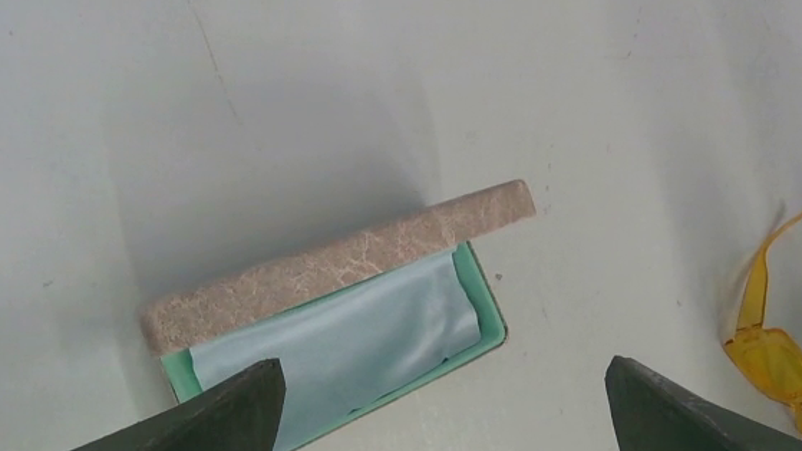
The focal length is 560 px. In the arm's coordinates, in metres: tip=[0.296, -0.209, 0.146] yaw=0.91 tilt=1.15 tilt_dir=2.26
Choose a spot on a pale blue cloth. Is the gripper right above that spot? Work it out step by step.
Pale blue cloth: pixel (352, 351)
Spot straight below the gripper: (325, 382)
Error right in the picture: about 0.013 m
Error up in the picture: about 0.015 m
Picture right, in the arm's axes = (cos(yaw), sin(yaw)) = (cos(0.91), sin(0.91)) = (0.614, 0.790)
Picture up, in the arm's axes = (-sin(yaw), cos(yaw)) = (-0.790, 0.614)
Move = error right * picture right + error up * picture up = 0.013 * (0.614, 0.790) + 0.015 * (-0.790, 0.614) = (-0.004, 0.019) m
Goal = tip + move = (0.296, -0.209) + (-0.004, 0.019) = (0.292, -0.190) m
Distance to move = sqrt((-0.004)^2 + 0.019^2) = 0.019 m
Lined up (within 0.02 m)? 0.019 < 0.02, so yes
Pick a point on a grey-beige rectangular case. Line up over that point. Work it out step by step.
Grey-beige rectangular case: pixel (345, 264)
Spot straight below the gripper: (325, 382)
Error right in the picture: about -0.013 m (measured in the arm's xy plane; from this camera angle, the point appears right of the landing spot)
Error up in the picture: about 0.037 m
Picture right, in the arm's axes = (cos(yaw), sin(yaw)) = (cos(0.91), sin(0.91)) = (0.614, 0.790)
Picture up, in the arm's axes = (-sin(yaw), cos(yaw)) = (-0.790, 0.614)
Move = error right * picture right + error up * picture up = -0.013 * (0.614, 0.790) + 0.037 * (-0.790, 0.614) = (-0.037, 0.012) m
Goal = tip + move = (0.296, -0.209) + (-0.037, 0.012) = (0.259, -0.197) m
Distance to move = sqrt((-0.037)^2 + 0.012^2) = 0.039 m
Lined up before moving (within 0.02 m)? 0.039 >= 0.02, so no
